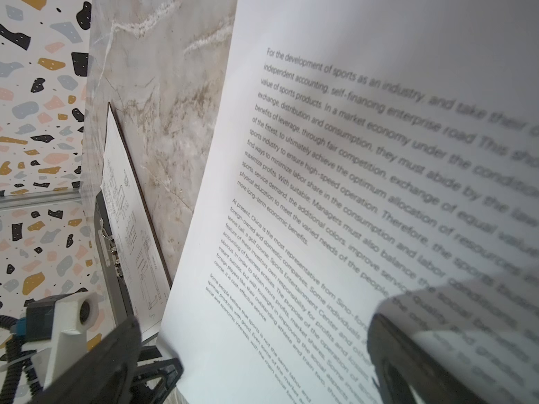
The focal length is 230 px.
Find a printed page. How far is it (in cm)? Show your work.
Position in the image: (141, 263)
Edges: (105, 138), (160, 326)
Size in the image = √((160 − 105)² + (326 − 138)²) = 196 px
True size ≈ 29.3 cm
Distance = focal length × true size ÷ size in the image = 230 × 29.3 ÷ 196 = 34.4 cm
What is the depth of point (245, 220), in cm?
14.9
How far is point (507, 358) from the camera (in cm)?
6.8
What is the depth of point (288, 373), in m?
0.138
